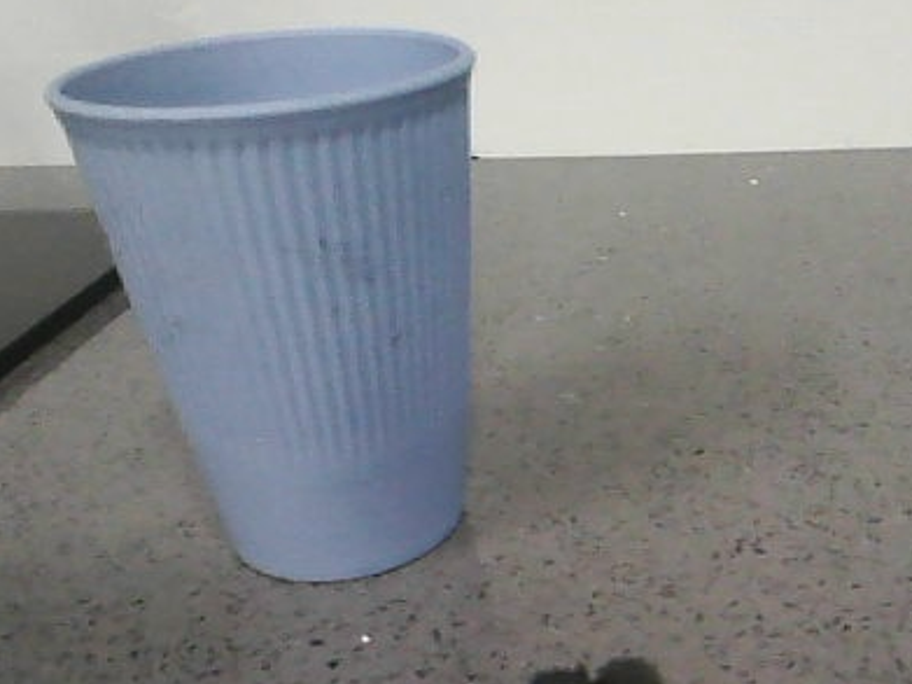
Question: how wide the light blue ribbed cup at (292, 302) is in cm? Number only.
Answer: 7

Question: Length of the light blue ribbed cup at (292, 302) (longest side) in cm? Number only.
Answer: 12

